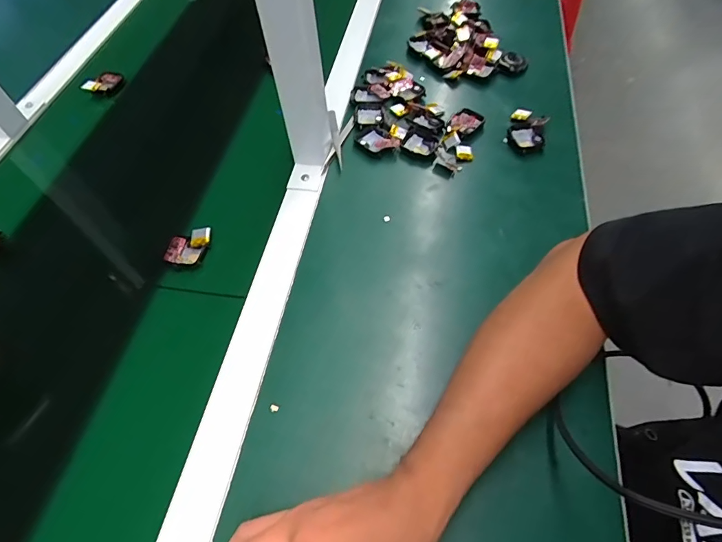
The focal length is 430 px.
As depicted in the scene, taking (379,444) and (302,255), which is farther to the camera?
(302,255)

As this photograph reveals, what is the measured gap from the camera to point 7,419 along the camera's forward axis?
78.8 cm

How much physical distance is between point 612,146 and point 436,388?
1340 mm

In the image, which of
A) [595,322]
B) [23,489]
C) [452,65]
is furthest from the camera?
[23,489]

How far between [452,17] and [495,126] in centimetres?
24.8

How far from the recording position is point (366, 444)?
351mm

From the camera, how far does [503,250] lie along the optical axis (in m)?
0.441

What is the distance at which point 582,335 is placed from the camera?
0.322 m

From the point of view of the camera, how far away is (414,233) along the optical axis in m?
0.457

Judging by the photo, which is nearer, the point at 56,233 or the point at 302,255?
the point at 302,255

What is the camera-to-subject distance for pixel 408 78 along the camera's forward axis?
0.571 m

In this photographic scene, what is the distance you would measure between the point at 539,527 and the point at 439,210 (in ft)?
0.999

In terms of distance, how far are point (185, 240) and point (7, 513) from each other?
0.715 m

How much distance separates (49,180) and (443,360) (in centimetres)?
64.7

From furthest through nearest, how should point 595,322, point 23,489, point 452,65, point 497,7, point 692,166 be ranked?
point 692,166
point 23,489
point 497,7
point 452,65
point 595,322

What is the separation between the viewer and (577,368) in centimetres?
32.3

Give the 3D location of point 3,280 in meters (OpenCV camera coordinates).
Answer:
(-0.668, 0.017, 0.794)

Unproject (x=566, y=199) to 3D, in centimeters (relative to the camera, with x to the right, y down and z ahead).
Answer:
(23.1, -8.0, 47.9)

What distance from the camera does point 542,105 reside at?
20.99 inches

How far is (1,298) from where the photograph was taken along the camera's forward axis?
2.611 ft

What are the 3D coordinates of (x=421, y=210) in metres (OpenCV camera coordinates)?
(0.068, -0.068, 0.475)

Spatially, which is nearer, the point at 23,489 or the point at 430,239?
the point at 430,239

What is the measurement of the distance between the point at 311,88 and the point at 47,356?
794mm
